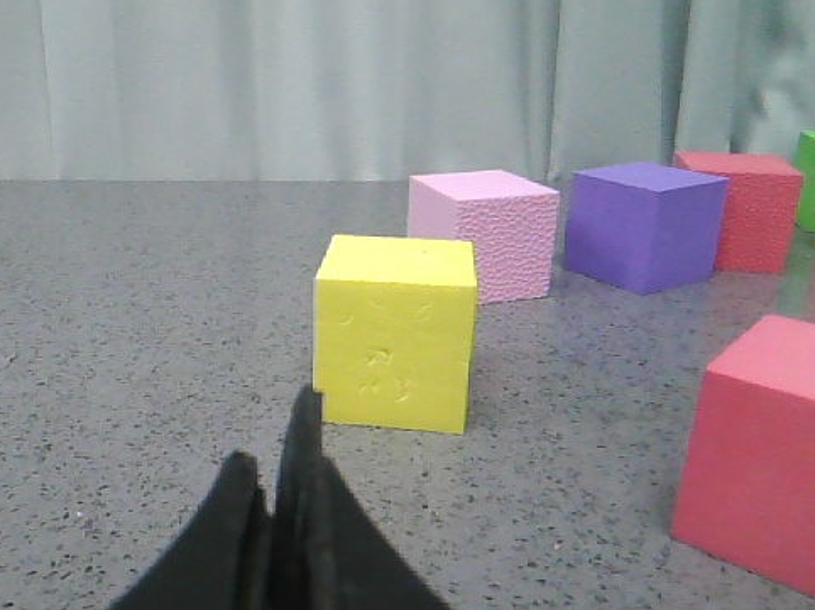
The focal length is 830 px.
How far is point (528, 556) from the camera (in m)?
0.257
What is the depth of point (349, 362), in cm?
32.5
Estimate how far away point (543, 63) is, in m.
0.723
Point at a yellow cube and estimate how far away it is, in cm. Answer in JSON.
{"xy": [396, 296], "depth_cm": 31.1}
